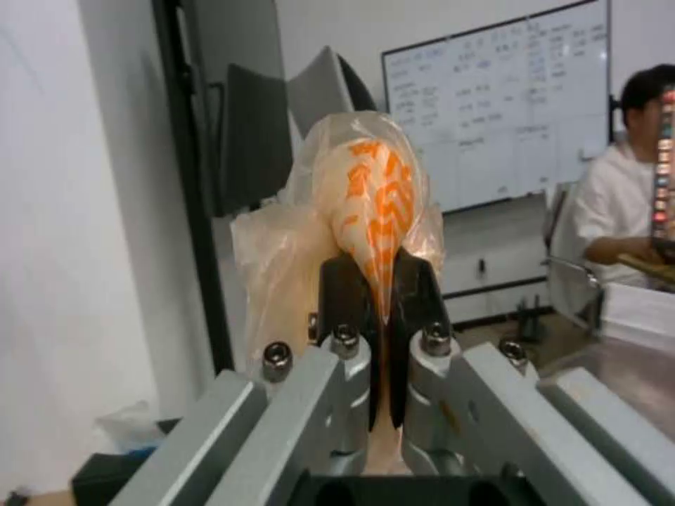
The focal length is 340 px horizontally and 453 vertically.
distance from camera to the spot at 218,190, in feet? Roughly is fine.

2

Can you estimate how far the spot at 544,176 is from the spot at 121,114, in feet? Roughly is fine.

9

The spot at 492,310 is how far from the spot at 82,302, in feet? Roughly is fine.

10

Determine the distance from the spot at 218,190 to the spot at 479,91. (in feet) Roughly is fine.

8

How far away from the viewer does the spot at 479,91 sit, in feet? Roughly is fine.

8

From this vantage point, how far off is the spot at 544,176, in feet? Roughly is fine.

9

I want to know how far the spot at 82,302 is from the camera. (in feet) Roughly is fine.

2

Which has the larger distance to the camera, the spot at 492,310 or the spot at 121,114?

spot at 492,310

